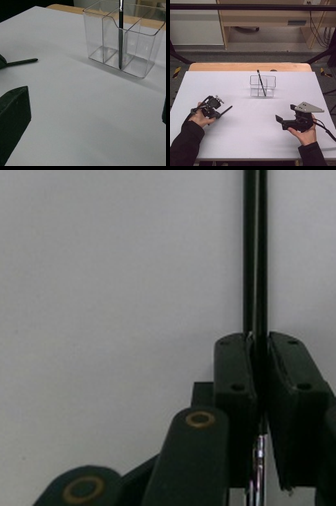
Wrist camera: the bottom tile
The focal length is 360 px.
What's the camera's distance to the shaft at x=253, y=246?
10.7 cm.
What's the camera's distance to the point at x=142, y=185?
11.8 cm.
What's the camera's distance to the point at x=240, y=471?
7.6 cm.
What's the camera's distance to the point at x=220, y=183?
11.4 cm.
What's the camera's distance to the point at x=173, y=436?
6.4 cm.
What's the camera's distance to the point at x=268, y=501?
9.2 cm.
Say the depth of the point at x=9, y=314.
12.4 cm.
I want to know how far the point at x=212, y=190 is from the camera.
11.4 cm.
